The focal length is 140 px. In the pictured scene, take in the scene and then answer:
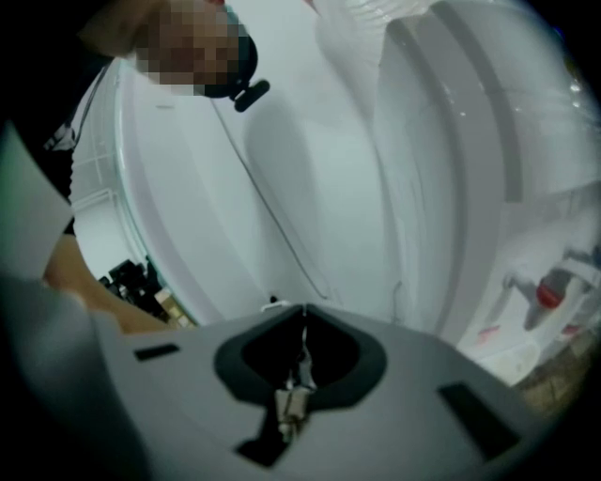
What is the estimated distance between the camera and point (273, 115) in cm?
29.9

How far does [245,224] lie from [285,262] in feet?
0.67

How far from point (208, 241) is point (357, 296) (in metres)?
0.60

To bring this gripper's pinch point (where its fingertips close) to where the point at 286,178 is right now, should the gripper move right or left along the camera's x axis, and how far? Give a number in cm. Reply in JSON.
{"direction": "left", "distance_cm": 3.6}

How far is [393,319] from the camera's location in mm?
439

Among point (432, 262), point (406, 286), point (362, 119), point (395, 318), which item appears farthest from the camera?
point (395, 318)

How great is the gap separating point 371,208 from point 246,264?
1.777 feet

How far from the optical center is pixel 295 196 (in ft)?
1.26

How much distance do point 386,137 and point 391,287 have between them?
408 mm

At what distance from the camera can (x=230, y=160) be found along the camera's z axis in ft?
1.32

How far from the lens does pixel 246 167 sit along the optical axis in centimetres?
39.5

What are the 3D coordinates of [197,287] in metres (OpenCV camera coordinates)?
(-0.389, 0.185, 0.439)

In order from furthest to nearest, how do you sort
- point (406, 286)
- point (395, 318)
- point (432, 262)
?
point (395, 318) > point (406, 286) > point (432, 262)

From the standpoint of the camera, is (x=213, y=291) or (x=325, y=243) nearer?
(x=325, y=243)

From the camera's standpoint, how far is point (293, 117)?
0.948 ft

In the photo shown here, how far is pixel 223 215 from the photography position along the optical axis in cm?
52.5

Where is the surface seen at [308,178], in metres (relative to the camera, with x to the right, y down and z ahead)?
(0.015, -0.152, 0.348)

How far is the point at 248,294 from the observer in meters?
0.61

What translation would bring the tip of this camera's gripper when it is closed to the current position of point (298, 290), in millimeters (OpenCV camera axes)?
(-12, 165, 446)

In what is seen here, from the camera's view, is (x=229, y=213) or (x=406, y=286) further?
(x=229, y=213)

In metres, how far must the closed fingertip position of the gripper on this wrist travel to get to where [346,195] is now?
0.30

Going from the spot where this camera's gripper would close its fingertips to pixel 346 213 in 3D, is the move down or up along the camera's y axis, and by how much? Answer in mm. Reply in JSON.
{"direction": "up", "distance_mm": 113}

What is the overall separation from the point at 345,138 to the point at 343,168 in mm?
69

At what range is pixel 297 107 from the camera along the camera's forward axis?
0.898 ft

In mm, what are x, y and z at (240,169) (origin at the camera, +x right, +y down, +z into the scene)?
(-196, -214, 405)

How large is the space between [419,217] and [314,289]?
16.27 inches

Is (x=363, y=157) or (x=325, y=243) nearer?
(x=363, y=157)
